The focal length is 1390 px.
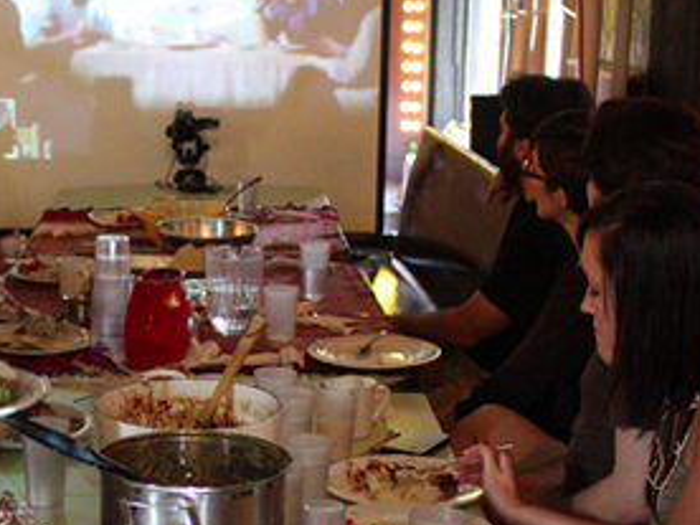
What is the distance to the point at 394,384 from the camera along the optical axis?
2.93 m

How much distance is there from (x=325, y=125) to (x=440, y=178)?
1.56m

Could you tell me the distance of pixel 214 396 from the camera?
2.08 m

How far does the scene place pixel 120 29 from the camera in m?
7.20

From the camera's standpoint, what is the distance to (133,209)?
5.21m

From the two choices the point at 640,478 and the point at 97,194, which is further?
the point at 97,194

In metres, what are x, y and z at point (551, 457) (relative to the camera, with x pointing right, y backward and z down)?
(0.40, -2.87, 0.40)

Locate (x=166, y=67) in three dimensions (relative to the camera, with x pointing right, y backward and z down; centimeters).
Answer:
(-95, -725, -101)

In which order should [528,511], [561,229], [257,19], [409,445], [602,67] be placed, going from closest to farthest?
[528,511]
[409,445]
[561,229]
[602,67]
[257,19]

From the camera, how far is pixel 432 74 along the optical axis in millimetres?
9613

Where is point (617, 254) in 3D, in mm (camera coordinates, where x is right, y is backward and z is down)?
(378, -2081, -8)

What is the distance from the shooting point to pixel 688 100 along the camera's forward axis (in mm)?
4626

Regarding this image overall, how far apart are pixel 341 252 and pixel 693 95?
1189 millimetres

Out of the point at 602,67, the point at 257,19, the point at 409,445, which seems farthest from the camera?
the point at 257,19

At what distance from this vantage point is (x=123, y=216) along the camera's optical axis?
16.2ft

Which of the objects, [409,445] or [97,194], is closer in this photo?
[409,445]

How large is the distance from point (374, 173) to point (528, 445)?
463 cm

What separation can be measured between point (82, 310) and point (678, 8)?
231 centimetres

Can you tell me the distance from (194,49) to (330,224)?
2544 millimetres

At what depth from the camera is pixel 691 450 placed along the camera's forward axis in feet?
6.57

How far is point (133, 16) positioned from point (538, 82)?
3560mm

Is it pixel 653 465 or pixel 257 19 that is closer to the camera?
pixel 653 465

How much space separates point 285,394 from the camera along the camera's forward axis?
2.30 m
